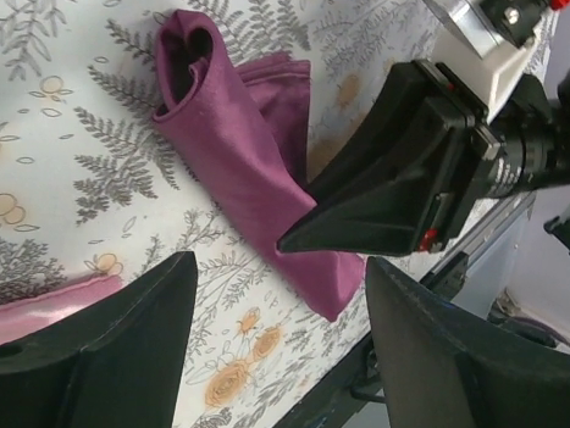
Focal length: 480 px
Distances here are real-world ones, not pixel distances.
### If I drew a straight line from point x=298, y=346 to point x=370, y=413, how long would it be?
About 27.2 centimetres.

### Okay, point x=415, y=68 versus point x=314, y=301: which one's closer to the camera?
Point x=415, y=68.

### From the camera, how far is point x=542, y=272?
About 77.9 centimetres.

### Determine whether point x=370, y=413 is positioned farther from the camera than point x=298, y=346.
Yes.

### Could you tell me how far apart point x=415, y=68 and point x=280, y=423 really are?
About 34.2 centimetres.

